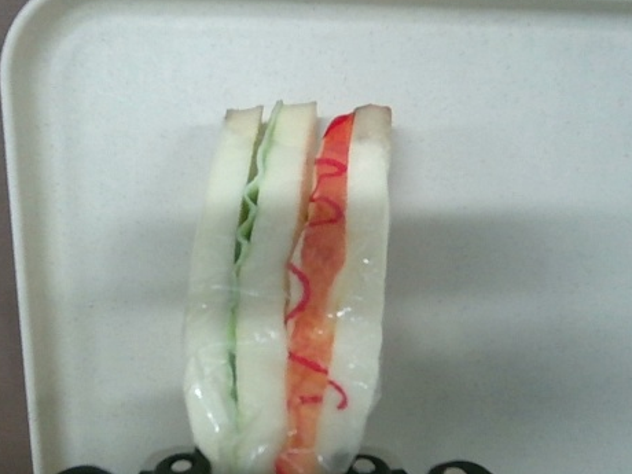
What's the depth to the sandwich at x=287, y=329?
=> Looks like 121 mm.
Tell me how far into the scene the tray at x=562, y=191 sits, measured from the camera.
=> It's about 192 mm away.
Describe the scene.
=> A sandwich with white bread, green and orange-red layers and clear plastic wrap lies on a pale tray with a raised, rounded rim. Dark gripper parts show at the bottom edge, and a brownish surface is visible at the left.
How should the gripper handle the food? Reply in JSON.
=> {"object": "wrapped sandwich", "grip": "across the outer bread slices", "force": "gentle", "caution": "avoid squashing it or tearing the clear wrap"}
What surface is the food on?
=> A pale, off-white tray
